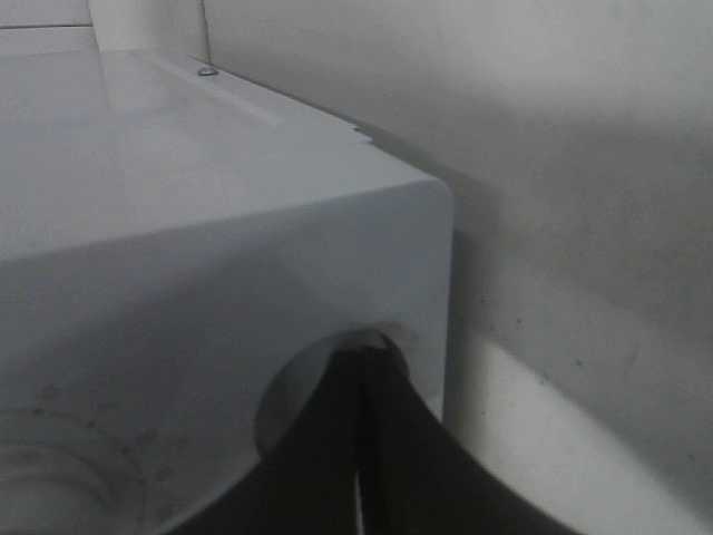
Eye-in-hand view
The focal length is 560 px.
- Roughly how far is point 311,272 from point 648,174 in the actual scene? Answer in mm. Tell me briefly.
- Estimated: 60 millimetres.
- depth from camera for point 656,192
Answer in mm. Tell me briefly.
- Its depth is about 92 millimetres.
- How far does point 458,490 lie from the point of view of this shot? Answer in mm. Tell me briefly.
- It's roughly 68 millimetres from the lens.
